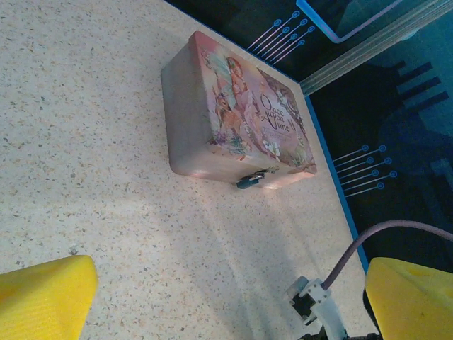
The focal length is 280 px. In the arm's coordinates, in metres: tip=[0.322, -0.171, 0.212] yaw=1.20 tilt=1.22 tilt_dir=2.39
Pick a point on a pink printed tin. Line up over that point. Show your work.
Pink printed tin: at (241, 117)
Spot straight below the gripper: (47, 313)
Error right in the image: about 0.125 m
Error up in the image: about 0.234 m
Image right, in the arm's axes = (cos(yaw), sin(yaw)) = (cos(1.20), sin(1.20)) = (0.362, 0.932)
Image up, in the arm's axes = (-sin(yaw), cos(yaw)) = (-0.932, 0.362)
Move = error right * image right + error up * image up = 0.125 * (0.362, 0.932) + 0.234 * (-0.932, 0.362) = (-0.173, 0.201) m
Goal = tip + move = (0.322, -0.171) + (-0.173, 0.201) = (0.149, 0.030) m
Distance to move = sqrt((-0.173)^2 + 0.201^2) = 0.265 m
Already lined up (within 0.02 m)? 0.265 >= 0.02, so no
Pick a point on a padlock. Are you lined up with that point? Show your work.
Padlock: at (249, 181)
Spot straight below the gripper: (47, 313)
Error right in the image: about 0.197 m
Error up in the image: about 0.189 m
Image right, in the arm's axes = (cos(yaw), sin(yaw)) = (cos(1.20), sin(1.20)) = (0.362, 0.932)
Image up, in the arm's axes = (-sin(yaw), cos(yaw)) = (-0.932, 0.362)
Move = error right * image right + error up * image up = 0.197 * (0.362, 0.932) + 0.189 * (-0.932, 0.362) = (-0.105, 0.252) m
Goal = tip + move = (0.322, -0.171) + (-0.105, 0.252) = (0.217, 0.081) m
Distance to move = sqrt((-0.105)^2 + 0.252^2) = 0.273 m
Lined up (within 0.02 m)? 0.273 >= 0.02, so no
